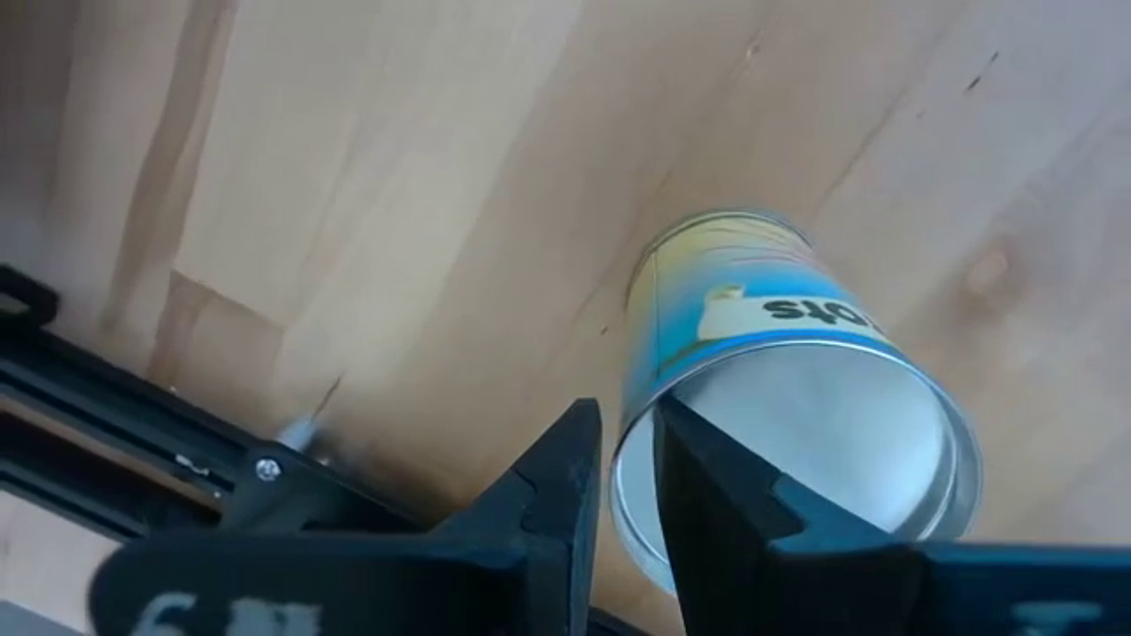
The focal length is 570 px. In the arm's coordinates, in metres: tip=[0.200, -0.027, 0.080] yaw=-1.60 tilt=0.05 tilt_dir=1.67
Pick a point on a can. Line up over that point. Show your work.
Can: at (755, 338)
Spot straight below the gripper: (621, 391)
Error right in the image ≈ 0.022 m
Error up in the image ≈ 0.019 m
Image right, in the arm's axes = (cos(yaw), sin(yaw)) = (cos(-1.60), sin(-1.60)) = (-0.029, -1.000)
Image up, in the arm's axes = (-sin(yaw), cos(yaw)) = (1.000, -0.029)
Move = error right * image right + error up * image up = 0.022 * (-0.029, -1.000) + 0.019 * (1.000, -0.029) = (0.018, -0.023) m
New position = tip + move = (0.200, -0.027) + (0.018, -0.023) = (0.218, -0.050) m
Length of the move = sqrt(0.018^2 + (-0.023)^2) = 0.029 m
Lined up before moving (within 0.02 m)? 0.029 >= 0.02, so no
